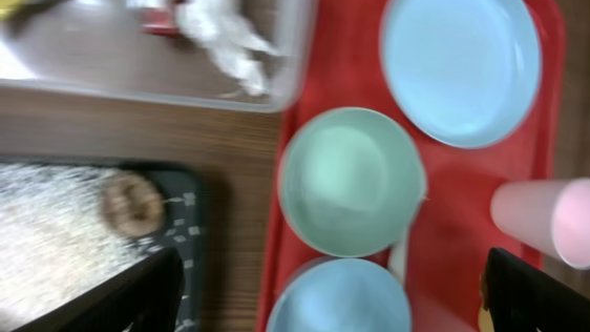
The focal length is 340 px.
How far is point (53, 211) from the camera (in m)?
0.250
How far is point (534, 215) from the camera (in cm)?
30.2
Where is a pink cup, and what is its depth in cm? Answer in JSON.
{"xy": [556, 212], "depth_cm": 28.3}
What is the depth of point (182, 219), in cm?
27.7
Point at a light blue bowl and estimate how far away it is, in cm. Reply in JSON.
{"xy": [343, 296], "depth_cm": 31.4}
